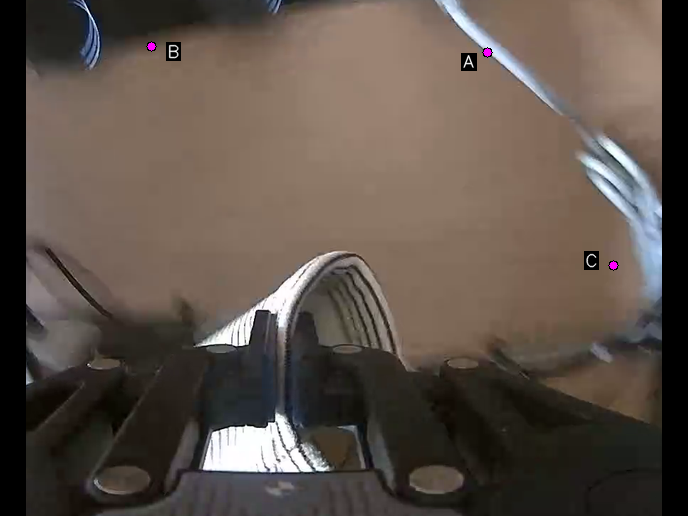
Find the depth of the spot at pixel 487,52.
approx. 30.7 cm
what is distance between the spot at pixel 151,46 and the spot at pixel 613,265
approx. 38.2 cm
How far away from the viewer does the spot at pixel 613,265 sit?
approx. 36.6 cm
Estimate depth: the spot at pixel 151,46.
approx. 34.8 cm
